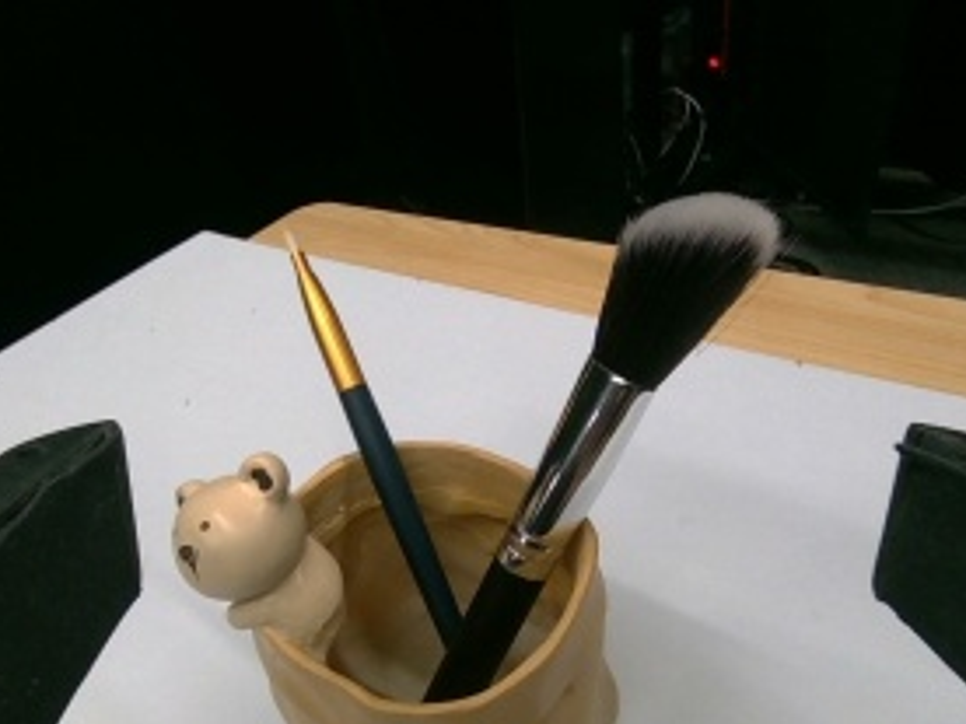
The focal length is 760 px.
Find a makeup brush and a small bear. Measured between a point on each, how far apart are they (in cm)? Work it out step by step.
Makeup brush: pixel (698, 246), depth ~ 12.8 cm
Small bear: pixel (253, 564), depth ~ 14.4 cm
Offset across the image ~ 9.7 cm
Depth offset = 14.4 - 12.8 = 1.6 cm
Distance = sqrt(offset across the image**2 + depth offset**2) = sqrt(9.7**2 + 1.6**2) = 9.8 cm
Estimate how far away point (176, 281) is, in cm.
47.5
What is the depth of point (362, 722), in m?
0.140
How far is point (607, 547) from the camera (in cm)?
24.8
